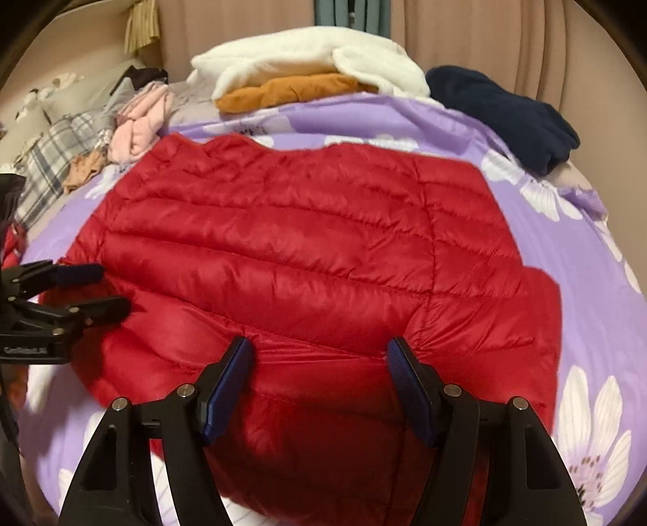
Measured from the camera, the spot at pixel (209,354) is 0.12 meters away.
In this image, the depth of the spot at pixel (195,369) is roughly 0.11 meters.
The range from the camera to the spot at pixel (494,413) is 0.06 meters.
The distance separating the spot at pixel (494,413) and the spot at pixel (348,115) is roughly 0.46 meters.
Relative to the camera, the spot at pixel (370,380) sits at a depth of 0.11 meters.
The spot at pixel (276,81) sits 0.38 meters from the camera.
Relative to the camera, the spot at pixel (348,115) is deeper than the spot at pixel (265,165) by 0.19 meters.
